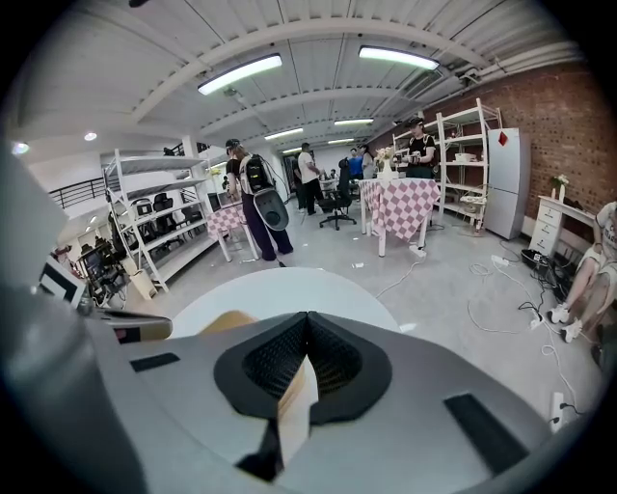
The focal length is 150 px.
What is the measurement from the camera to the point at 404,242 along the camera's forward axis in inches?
64.18

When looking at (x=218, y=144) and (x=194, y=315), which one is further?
(x=218, y=144)

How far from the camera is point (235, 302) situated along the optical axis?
32.7cm

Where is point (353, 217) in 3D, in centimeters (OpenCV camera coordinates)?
(90.5, -56.7, 288.0)

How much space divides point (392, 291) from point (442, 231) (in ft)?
5.125

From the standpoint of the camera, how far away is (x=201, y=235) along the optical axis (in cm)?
294.0

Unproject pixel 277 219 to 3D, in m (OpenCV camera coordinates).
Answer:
(-0.336, -0.270, 1.494)

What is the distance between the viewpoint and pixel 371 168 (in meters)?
2.929

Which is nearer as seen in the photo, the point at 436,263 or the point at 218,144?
the point at 436,263

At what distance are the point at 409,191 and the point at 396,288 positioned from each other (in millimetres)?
869

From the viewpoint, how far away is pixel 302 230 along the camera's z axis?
106.85 inches

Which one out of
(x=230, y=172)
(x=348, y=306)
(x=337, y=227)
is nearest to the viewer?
(x=348, y=306)

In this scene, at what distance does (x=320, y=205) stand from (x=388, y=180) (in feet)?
4.742

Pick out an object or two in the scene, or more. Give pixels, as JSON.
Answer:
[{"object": "container", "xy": [226, 322]}]

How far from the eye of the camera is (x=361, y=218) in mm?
2717

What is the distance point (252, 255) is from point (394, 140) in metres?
4.759

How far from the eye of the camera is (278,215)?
1.499 meters

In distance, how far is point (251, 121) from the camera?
3.047m
